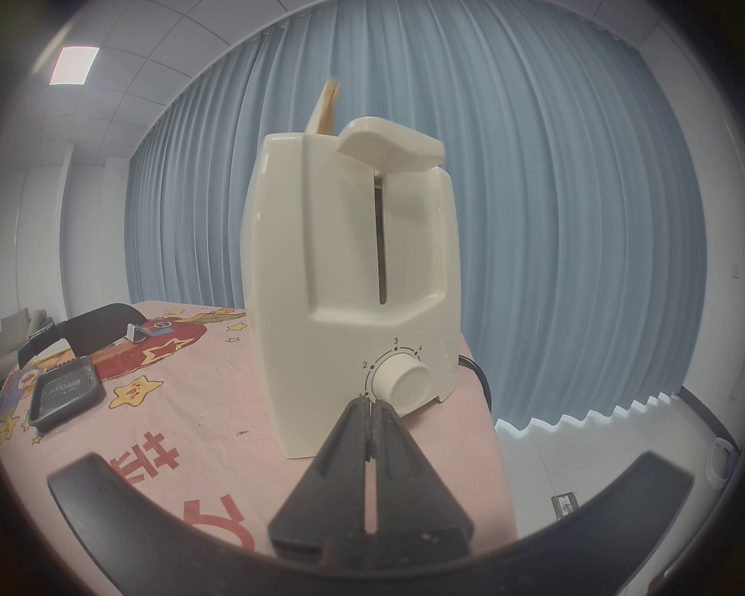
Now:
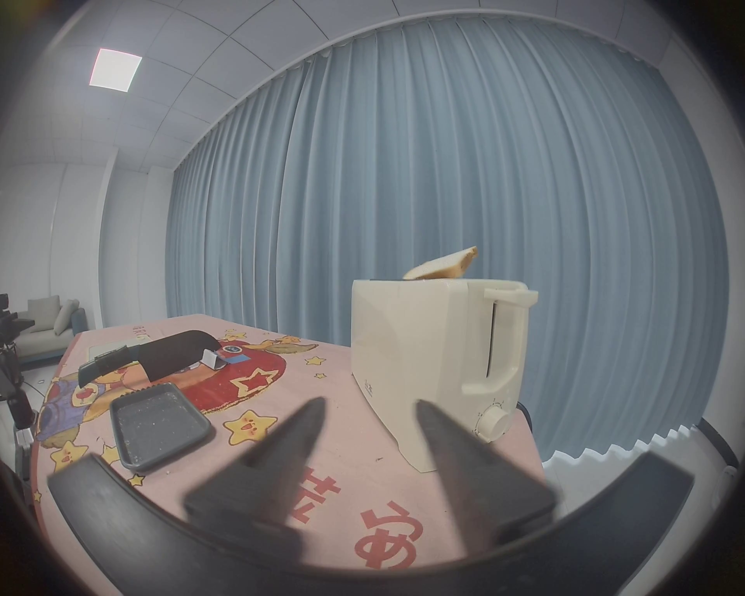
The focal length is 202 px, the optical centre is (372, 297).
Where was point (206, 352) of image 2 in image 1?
[129, 326]
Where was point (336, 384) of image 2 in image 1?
[244, 347]
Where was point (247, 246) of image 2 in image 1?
[200, 228]
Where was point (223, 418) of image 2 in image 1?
[117, 384]
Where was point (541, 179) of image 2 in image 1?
[502, 135]
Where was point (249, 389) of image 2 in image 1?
[155, 357]
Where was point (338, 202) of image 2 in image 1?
hidden
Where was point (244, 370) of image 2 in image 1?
[161, 341]
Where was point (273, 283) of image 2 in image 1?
[227, 263]
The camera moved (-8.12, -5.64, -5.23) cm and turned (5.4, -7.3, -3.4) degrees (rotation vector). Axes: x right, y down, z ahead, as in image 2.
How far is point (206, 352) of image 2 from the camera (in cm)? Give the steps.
Match in image 1: (129, 326)
Lens distortion: too large to triangulate
Estimated depth ≈ 31.2 cm
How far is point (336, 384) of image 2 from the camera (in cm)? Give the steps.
Match in image 1: (244, 347)
Lens distortion: too large to triangulate
Estimated depth ≈ 29.3 cm
